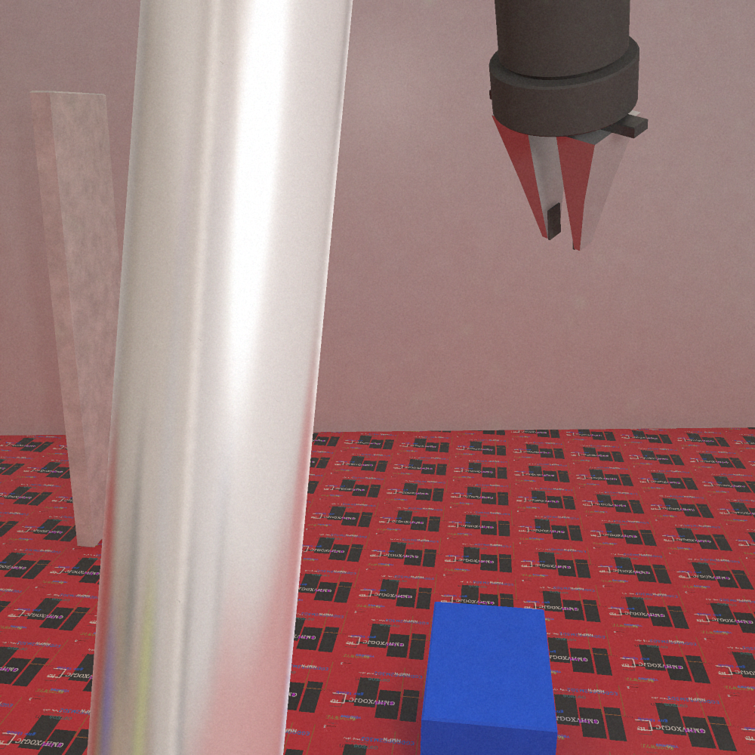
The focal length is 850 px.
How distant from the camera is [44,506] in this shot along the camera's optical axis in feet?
8.81

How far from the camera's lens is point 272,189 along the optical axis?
0.529 feet

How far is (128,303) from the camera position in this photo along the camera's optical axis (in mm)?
168

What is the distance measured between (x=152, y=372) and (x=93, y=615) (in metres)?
2.13

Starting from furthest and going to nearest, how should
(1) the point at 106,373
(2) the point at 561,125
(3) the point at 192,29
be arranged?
(1) the point at 106,373, (2) the point at 561,125, (3) the point at 192,29

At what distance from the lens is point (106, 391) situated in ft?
8.10

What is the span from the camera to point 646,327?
3.28 m

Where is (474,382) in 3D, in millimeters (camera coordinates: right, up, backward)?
(376, -19, -3311)

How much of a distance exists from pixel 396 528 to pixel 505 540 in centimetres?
32.4

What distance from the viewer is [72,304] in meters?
2.23

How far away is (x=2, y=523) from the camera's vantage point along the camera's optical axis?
2574 millimetres

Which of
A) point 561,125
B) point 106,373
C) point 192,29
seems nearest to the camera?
point 192,29

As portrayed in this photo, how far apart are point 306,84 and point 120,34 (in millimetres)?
3055

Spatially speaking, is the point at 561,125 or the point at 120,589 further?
the point at 561,125

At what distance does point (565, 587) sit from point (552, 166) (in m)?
1.93

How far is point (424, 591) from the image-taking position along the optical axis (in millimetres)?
2227

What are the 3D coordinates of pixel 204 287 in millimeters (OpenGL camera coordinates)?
(-32, 17, -160)

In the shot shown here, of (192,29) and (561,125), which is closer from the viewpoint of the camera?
(192,29)

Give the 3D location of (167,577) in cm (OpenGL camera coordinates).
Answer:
(-4.1, -3.9, -16.5)

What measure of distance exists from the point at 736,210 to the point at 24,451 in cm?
276.8

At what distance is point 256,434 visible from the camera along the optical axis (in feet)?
0.54
